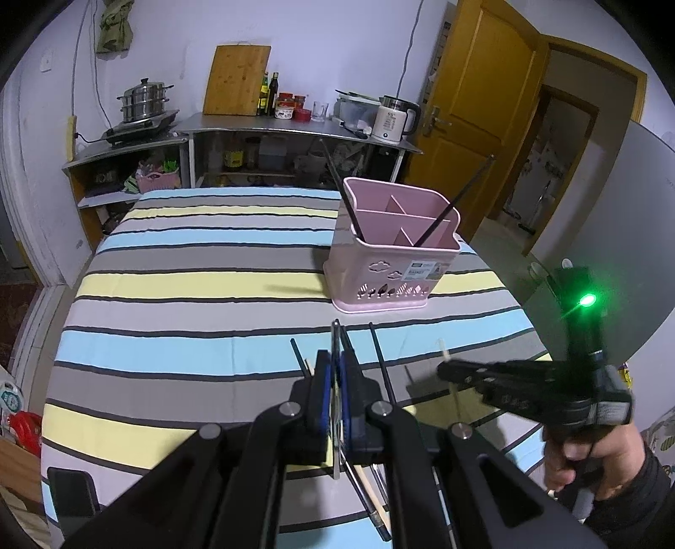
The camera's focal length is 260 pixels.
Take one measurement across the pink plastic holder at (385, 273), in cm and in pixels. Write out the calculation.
True size ≈ 17.0 cm
Opposite edges: (383, 311), (403, 185)
Size in pixels = √((403 − 383)² + (311 − 185)²) = 128 px
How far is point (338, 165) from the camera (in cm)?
142.3
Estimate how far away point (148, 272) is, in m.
0.295
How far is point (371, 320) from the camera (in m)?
0.319
